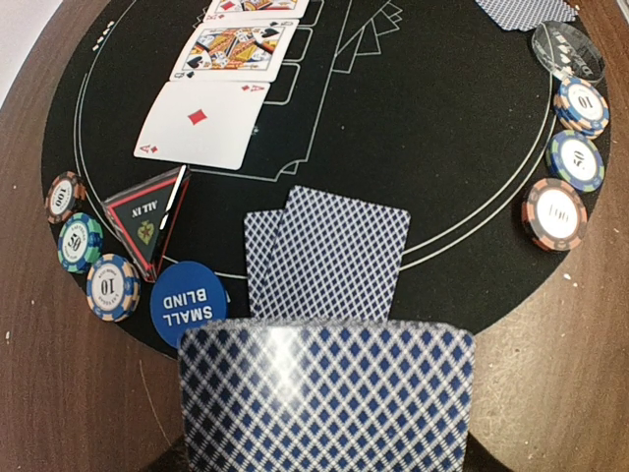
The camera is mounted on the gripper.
distance left right from fingers to the blue disc at (189, 299), in cm?
left: 7.3
How far am I from the card at (200, 123), measured at the fingertips, in cm?
18.1
Compute the distance along the gripper's forward axis from the finger tips to the blue disc at (189, 299). In cm, please.
7.5
